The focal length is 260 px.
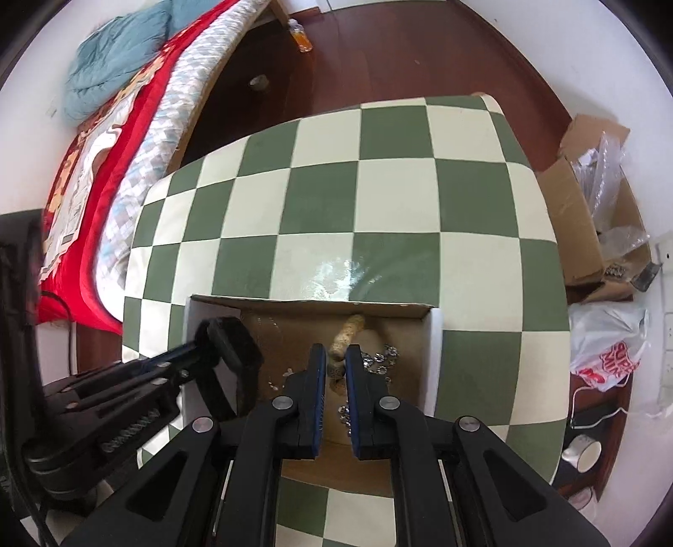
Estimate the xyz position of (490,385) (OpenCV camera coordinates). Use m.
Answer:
(0.127, 0.081, 0.172)

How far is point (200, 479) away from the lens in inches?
1.69

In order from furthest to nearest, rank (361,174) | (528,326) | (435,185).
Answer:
(361,174) > (435,185) > (528,326)

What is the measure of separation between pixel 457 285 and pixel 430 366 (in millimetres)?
95

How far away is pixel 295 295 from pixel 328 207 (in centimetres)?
8.9

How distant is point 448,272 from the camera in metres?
0.199

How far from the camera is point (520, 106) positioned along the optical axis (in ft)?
2.023

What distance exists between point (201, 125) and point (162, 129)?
88.5 cm

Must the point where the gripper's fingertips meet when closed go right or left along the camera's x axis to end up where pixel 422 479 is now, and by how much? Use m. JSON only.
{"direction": "right", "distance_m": 0.019}

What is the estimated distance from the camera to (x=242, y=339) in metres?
0.164

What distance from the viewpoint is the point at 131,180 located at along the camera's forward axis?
1.247 ft

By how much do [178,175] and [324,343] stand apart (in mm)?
350

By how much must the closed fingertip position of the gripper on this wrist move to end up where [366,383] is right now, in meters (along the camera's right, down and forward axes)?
(0.011, 0.000, -0.038)

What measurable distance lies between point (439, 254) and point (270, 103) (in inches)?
45.45

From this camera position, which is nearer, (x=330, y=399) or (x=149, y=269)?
(x=330, y=399)

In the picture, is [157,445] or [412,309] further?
[157,445]

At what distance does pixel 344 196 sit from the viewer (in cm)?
23.8

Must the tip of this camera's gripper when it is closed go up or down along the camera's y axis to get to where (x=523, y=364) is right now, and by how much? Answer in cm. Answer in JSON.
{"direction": "down", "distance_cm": 2.8}

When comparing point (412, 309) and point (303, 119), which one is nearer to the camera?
point (412, 309)

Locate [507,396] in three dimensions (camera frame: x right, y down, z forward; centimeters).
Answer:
(14.3, 9.2, 16.6)

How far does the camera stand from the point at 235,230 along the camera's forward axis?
0.270 m

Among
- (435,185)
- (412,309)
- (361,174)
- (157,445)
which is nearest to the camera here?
(412,309)

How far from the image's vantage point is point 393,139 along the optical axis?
23.4cm

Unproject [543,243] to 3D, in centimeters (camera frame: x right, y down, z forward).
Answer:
(18.8, -3.8, 17.6)

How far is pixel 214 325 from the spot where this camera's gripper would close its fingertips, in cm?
8.8

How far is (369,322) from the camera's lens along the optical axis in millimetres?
210

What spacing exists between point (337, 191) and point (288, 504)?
0.328 metres
